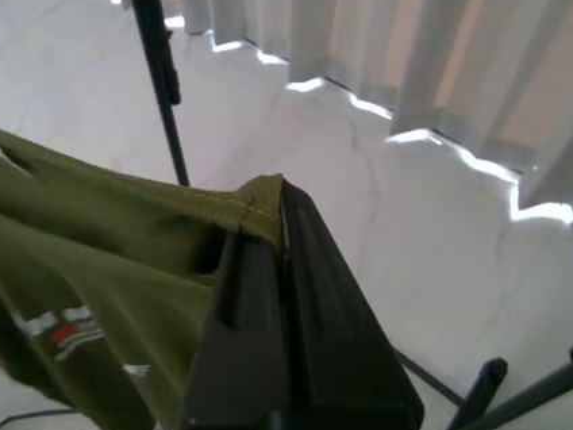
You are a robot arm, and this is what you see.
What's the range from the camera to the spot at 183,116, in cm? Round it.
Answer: Its depth is about 145 cm.
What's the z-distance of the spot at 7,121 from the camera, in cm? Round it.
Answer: The camera is 145 cm from the spot at 7,121.
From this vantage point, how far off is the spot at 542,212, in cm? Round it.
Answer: Maybe 123 cm.
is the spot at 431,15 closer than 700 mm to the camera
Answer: No
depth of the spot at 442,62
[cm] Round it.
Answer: The camera is 121 cm from the spot at 442,62.
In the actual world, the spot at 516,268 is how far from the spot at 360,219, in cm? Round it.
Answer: approx 38 cm
